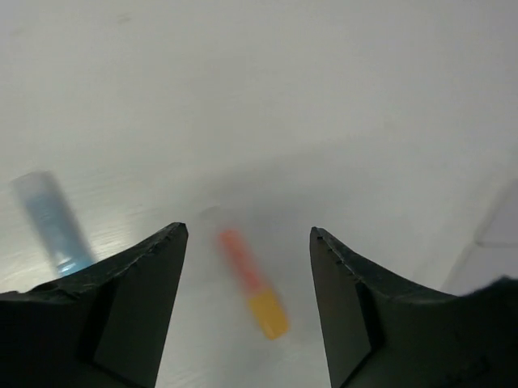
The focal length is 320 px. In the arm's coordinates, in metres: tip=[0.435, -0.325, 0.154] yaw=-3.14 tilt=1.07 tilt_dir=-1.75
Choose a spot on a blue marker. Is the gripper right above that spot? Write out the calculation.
Blue marker: pixel (40, 194)
Spot straight below the gripper: (205, 238)
Offset right in the picture ≈ -0.127 m
Offset up in the picture ≈ 0.031 m
Picture right, in the arm's axes = (cos(yaw), sin(yaw)) = (cos(-3.14), sin(-3.14)) = (-1.000, -0.002)
Picture up, in the arm's axes = (-sin(yaw), cos(yaw)) = (0.002, -1.000)
Move = offset right × picture right + offset up × picture up = -0.127 × (-1.000, -0.002) + 0.031 × (0.002, -1.000) = (0.127, -0.031) m
Goal = tip + move = (0.435, -0.325) + (0.127, -0.031) = (0.562, -0.356) m
Length of the move = √(0.127² + (-0.031)²) = 0.131 m
Lined up (within 0.02 m)? 0.131 ≥ 0.02, so no
